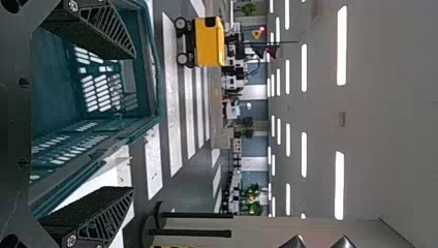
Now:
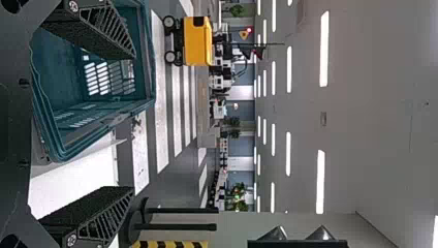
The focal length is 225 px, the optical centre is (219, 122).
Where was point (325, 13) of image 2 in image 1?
[343, 9]
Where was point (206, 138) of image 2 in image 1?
[219, 140]
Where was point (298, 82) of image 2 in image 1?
[313, 80]
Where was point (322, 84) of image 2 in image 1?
[340, 83]
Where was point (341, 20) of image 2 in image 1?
[360, 14]
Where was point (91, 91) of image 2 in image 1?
[89, 107]
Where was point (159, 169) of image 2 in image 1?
[172, 173]
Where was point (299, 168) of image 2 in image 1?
[315, 170]
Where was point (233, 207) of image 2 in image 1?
[248, 208]
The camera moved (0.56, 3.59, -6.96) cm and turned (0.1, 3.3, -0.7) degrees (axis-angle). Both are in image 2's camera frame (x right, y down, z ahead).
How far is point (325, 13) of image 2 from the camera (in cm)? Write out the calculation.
Same point in image 1: (343, 9)
Lens distortion: small
Without the rotation = (343, 9) rotated by (-0.1, -3.3, 0.7) degrees = (328, 14)
Shift in x = 328 - 325 = 3 px, too small to triangulate
Estimated depth ~ 378.6 cm
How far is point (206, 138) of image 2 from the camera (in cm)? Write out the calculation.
Same point in image 1: (219, 140)
Lens distortion: small
Without the rotation = (219, 140) rotated by (-0.1, -3.3, 0.7) degrees = (206, 140)
Shift in y = 140 - 138 = 2 px, too small to triangulate
Estimated depth ~ 676.4 cm
